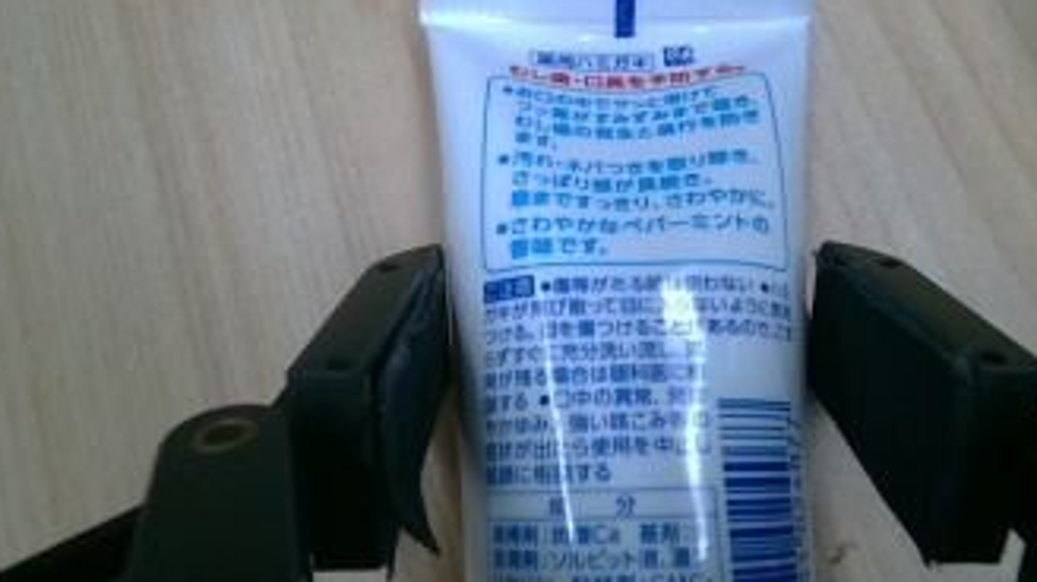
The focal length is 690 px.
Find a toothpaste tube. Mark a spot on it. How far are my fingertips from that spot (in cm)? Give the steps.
Where the fingertips would meet: pixel (628, 283), depth: about 11.2 cm
Toothpaste tube: pixel (624, 324), depth: about 8.3 cm
Ahead = object depth - fingertip depth = 8.3 - 11.2 = -2.9 cm
Right of the fingertips: about -0.3 cm
Down from the fingertips: about 0.3 cm
Distance = sqrt(ahead^2 + right^2 + down^2) = sqrt((-2.9)^2 + (-0.3)^2 + 0.3^2) = 2.9 cm
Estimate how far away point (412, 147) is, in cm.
11.4
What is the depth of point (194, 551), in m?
0.049
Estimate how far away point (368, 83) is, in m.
0.116
